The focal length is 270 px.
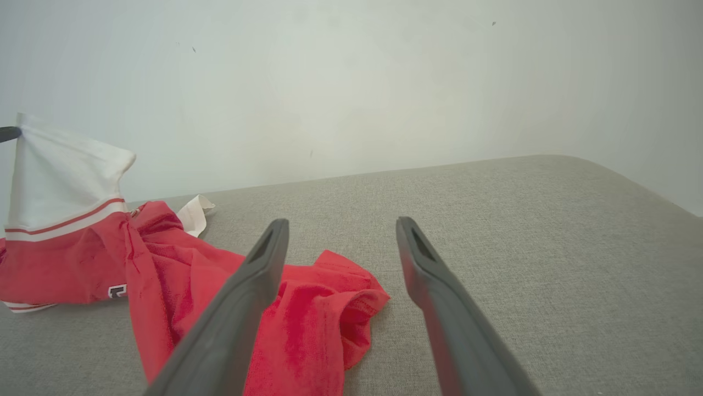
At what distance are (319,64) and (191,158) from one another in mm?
369

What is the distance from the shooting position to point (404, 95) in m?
0.524

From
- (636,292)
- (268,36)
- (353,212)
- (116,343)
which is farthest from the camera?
(268,36)

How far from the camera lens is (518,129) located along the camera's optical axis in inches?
21.04

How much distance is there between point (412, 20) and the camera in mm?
464

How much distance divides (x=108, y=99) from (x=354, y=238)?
681 mm

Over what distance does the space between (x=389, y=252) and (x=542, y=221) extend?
0.160m

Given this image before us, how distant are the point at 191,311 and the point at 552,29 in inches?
26.22

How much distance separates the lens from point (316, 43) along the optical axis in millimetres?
493

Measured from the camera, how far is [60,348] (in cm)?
21.8

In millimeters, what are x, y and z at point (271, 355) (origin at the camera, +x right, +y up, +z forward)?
(-48, -79, 156)

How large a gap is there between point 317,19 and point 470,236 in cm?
47.0

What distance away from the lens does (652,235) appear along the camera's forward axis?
23.5 centimetres

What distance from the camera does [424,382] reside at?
0.165 m

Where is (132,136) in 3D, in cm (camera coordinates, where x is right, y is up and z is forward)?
(-51.7, 19.6, 60.7)

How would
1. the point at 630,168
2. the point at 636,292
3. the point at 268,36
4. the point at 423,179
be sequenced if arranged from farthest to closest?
the point at 630,168
the point at 268,36
the point at 423,179
the point at 636,292

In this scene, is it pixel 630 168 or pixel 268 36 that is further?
pixel 630 168

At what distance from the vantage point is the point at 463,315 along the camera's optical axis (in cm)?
6.7

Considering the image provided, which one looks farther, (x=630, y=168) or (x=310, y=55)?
(x=630, y=168)

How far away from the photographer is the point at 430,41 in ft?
1.566

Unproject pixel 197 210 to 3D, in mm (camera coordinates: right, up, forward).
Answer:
(-201, 12, 343)

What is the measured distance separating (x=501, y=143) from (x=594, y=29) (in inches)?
9.32

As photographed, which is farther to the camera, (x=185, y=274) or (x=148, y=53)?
(x=148, y=53)
